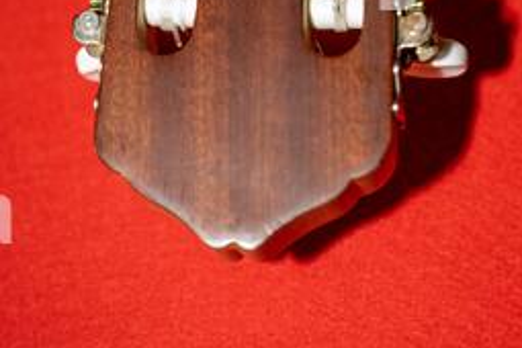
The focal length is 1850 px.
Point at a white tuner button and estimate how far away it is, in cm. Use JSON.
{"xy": [443, 62], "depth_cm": 45.0}
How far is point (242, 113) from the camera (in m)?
0.426
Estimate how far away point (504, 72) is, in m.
0.512
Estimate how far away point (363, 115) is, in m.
0.424
